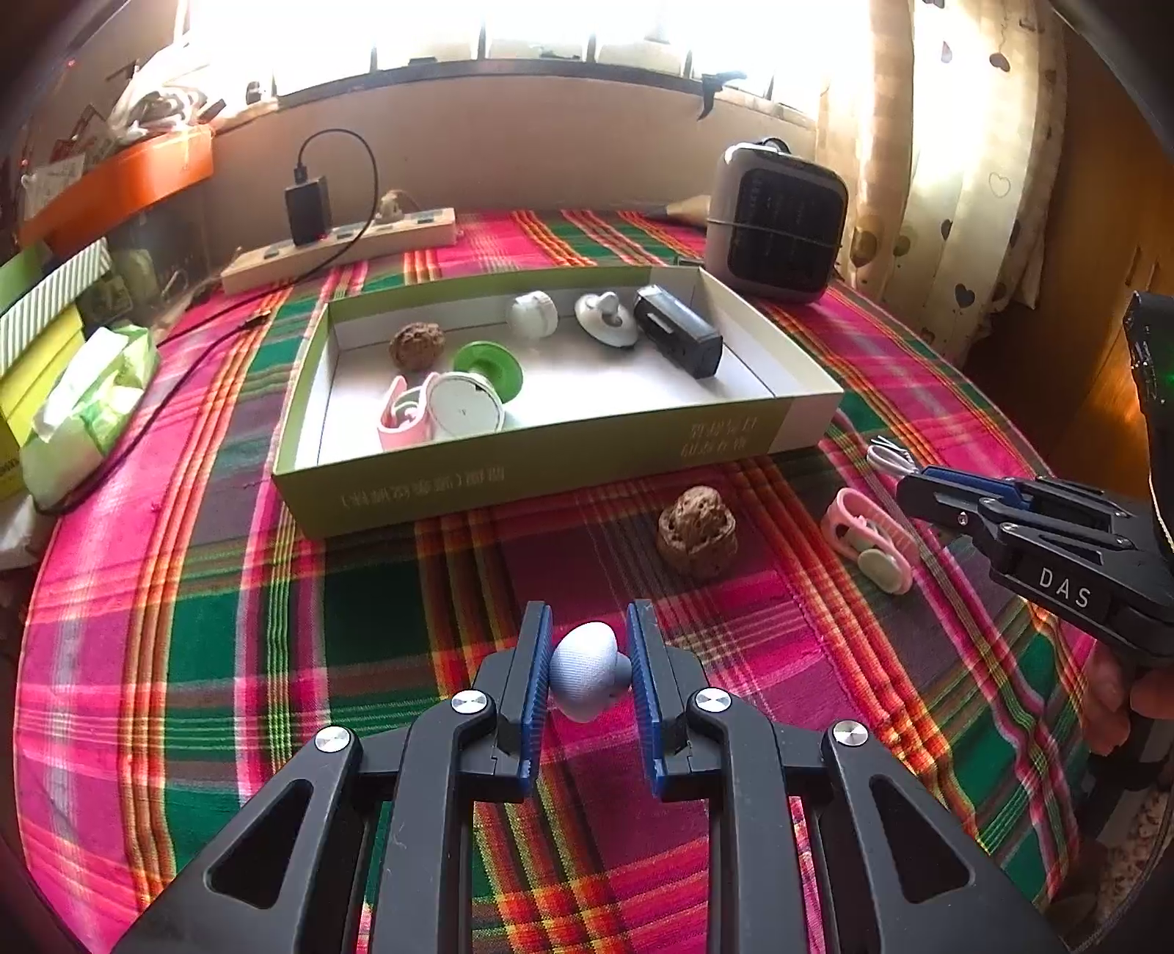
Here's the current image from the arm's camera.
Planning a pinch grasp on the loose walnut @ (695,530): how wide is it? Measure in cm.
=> 2.7 cm
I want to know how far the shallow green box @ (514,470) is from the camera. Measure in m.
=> 0.157 m
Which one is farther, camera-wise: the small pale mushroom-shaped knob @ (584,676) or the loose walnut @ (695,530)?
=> the loose walnut
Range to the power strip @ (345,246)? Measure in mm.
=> 334 mm
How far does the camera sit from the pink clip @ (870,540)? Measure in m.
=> 0.155 m
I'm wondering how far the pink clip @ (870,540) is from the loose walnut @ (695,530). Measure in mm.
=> 81 mm
